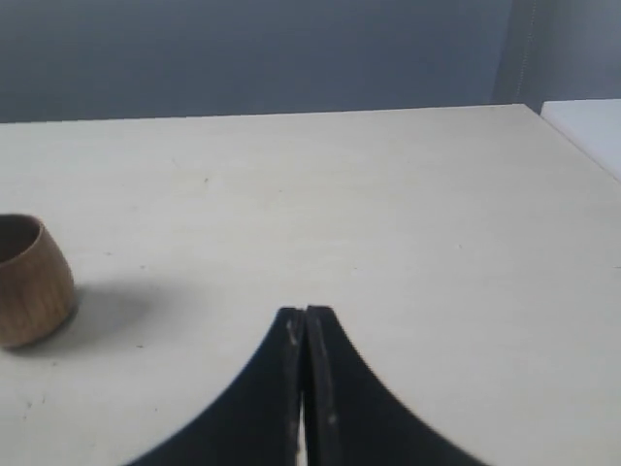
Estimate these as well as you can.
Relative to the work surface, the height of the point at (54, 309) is 3 cm.
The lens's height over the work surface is 27 cm.
